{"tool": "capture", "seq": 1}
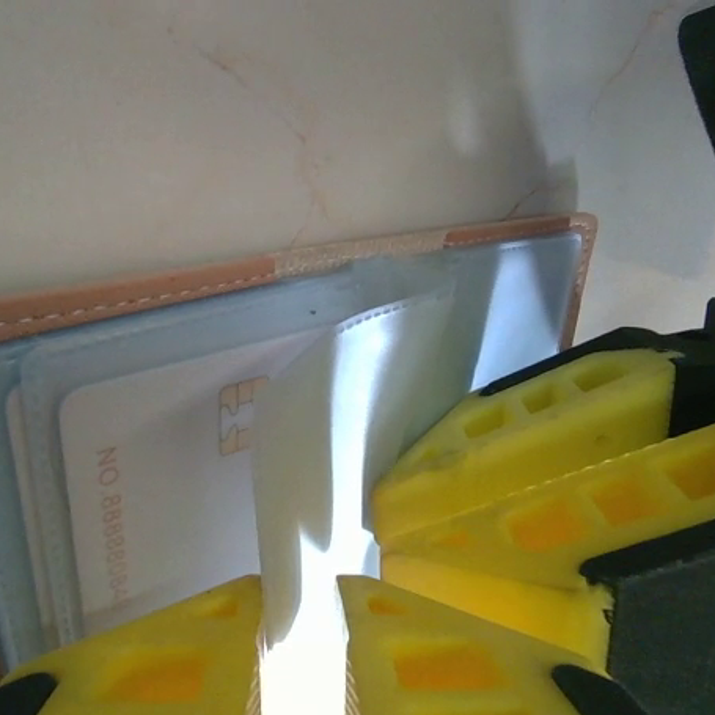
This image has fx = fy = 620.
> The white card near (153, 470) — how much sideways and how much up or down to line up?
0.022 m to the left and 0.020 m up
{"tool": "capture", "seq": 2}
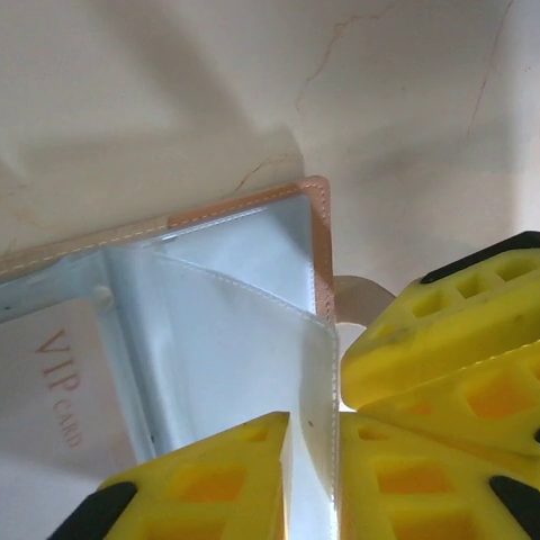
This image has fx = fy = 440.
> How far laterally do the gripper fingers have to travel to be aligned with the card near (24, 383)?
0.063 m to the left
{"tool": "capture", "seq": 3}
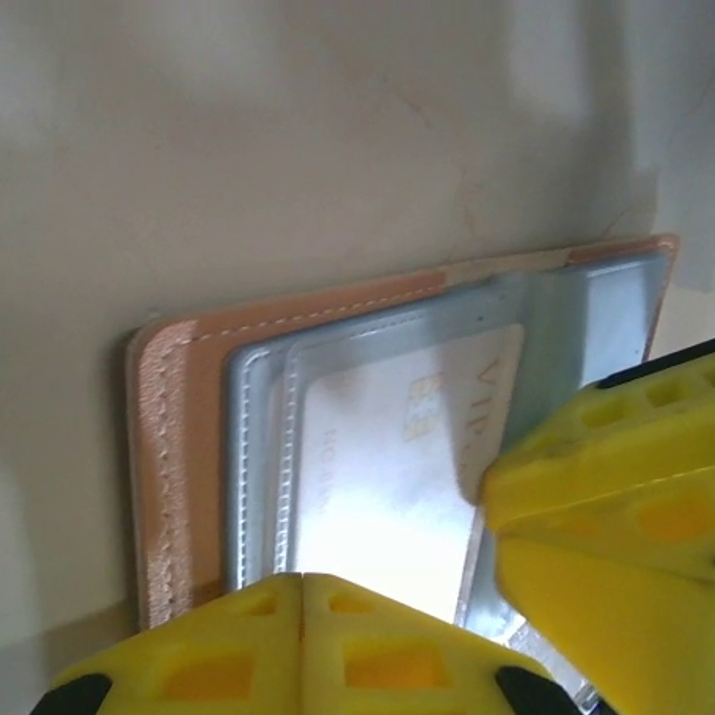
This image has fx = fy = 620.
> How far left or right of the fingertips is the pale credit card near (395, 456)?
0.016 m to the right
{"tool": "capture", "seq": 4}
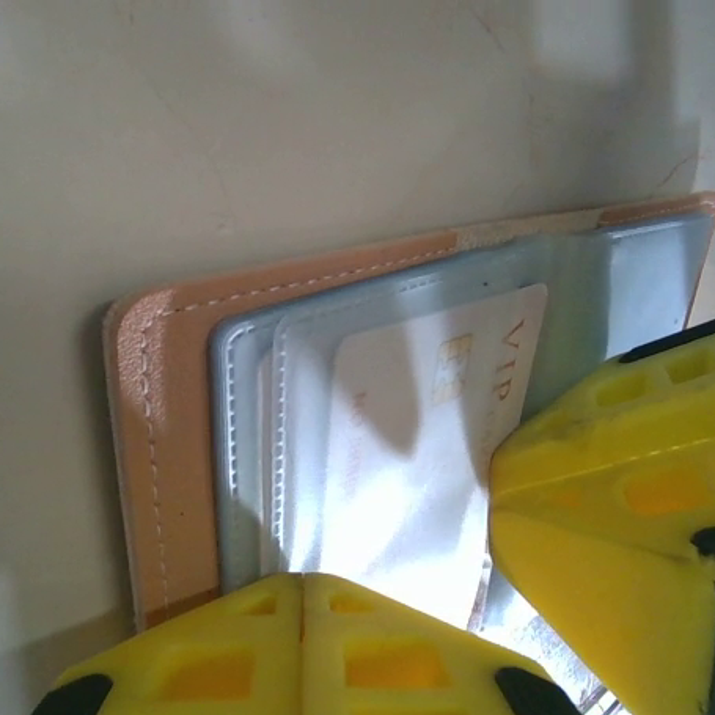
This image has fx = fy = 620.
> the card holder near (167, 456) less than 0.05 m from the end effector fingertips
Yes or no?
yes
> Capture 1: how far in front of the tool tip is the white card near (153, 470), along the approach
0.006 m
